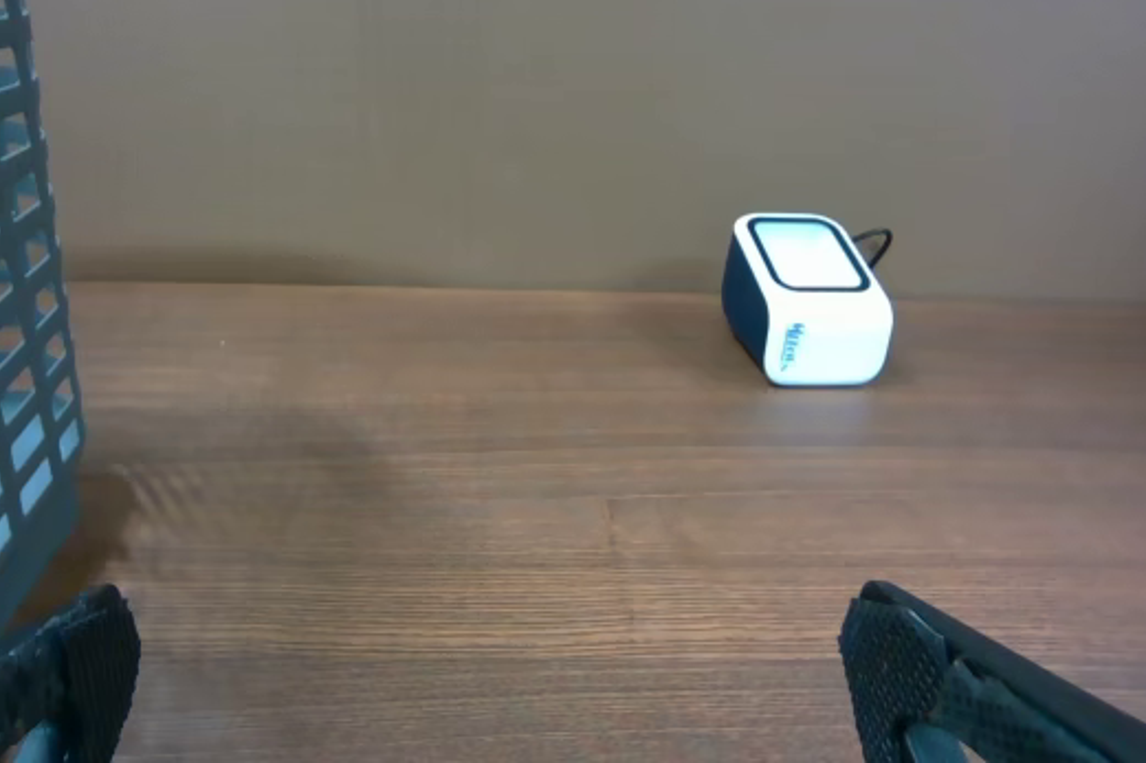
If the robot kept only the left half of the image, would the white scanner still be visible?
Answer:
no
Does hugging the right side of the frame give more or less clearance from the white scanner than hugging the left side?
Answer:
less
